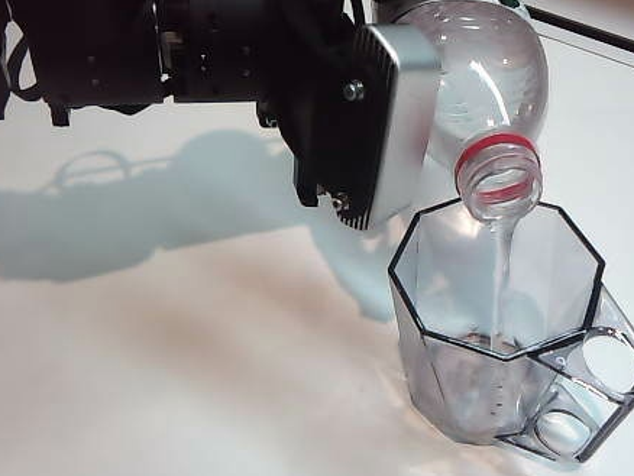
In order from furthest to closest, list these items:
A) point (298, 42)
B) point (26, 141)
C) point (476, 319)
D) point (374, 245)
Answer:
point (26, 141), point (374, 245), point (476, 319), point (298, 42)

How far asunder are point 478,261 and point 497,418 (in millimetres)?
72

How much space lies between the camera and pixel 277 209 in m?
0.423

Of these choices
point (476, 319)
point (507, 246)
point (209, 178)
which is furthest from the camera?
point (209, 178)

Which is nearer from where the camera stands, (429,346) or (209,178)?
(429,346)

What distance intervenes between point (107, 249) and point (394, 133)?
0.257 m

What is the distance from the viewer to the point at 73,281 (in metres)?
0.405

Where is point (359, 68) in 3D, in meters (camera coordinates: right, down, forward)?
(0.014, -0.055, 0.216)

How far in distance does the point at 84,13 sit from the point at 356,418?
214 millimetres

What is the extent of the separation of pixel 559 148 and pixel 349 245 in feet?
0.517

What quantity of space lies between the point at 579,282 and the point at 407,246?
71 millimetres

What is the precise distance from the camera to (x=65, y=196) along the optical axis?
1.484 feet

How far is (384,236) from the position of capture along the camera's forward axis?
0.400 meters

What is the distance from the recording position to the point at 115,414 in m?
0.345

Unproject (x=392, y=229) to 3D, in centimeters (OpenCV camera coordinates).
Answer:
(4.7, -0.5, 40.2)

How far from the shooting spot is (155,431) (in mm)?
336

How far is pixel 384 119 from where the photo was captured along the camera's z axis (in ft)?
0.703

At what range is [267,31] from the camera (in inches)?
10.26

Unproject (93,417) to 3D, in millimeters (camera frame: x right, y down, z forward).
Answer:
(-115, 93, 345)

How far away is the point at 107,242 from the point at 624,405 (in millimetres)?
315

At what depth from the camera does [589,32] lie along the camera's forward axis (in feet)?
1.654

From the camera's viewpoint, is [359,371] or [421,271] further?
[359,371]

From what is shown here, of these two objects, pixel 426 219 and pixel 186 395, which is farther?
pixel 186 395
